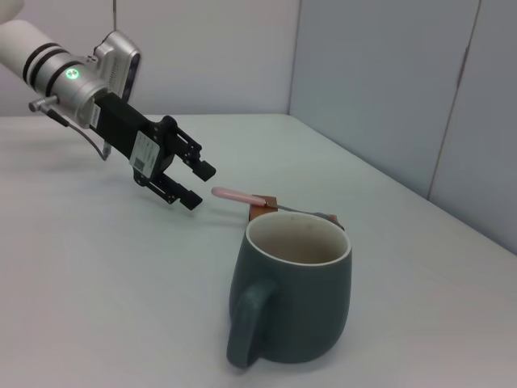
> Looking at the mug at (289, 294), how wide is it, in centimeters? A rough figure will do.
Roughly 9 centimeters.
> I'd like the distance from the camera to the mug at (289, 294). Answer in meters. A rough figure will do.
Roughly 0.33 meters.
